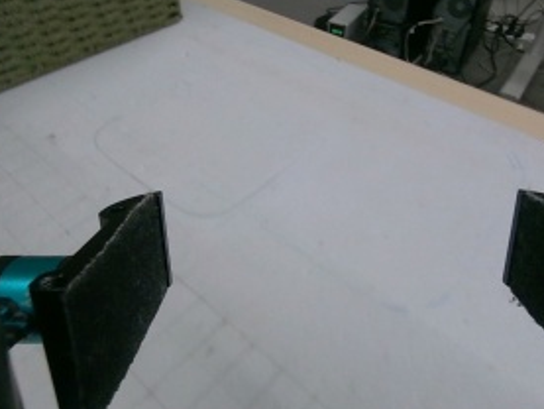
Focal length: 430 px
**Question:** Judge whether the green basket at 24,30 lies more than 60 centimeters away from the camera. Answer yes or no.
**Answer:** no

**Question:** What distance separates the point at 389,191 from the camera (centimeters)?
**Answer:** roughly 28.3 centimeters

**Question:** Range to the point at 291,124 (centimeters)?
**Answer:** roughly 33.7 centimeters

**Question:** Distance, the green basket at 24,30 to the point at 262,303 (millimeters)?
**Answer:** roughly 319 millimeters

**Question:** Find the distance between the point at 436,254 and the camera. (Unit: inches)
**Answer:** roughly 9.7 inches

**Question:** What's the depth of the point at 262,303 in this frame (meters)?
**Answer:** roughly 0.228 meters

